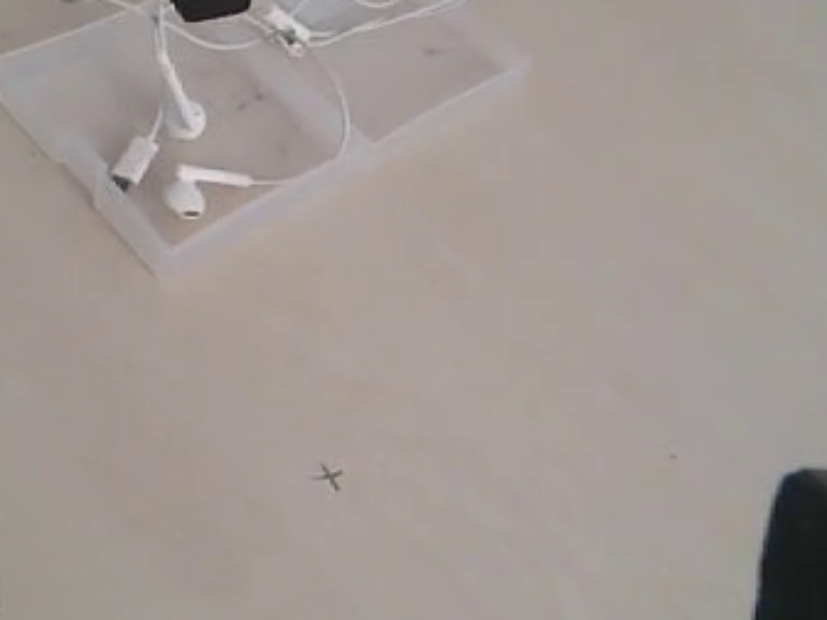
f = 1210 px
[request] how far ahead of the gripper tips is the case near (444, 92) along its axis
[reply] 40.5 centimeters.
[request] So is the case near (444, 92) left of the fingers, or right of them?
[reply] Right.
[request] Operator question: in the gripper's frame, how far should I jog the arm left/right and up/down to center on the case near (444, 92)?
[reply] Right 7.7 centimeters and down 6.1 centimeters.
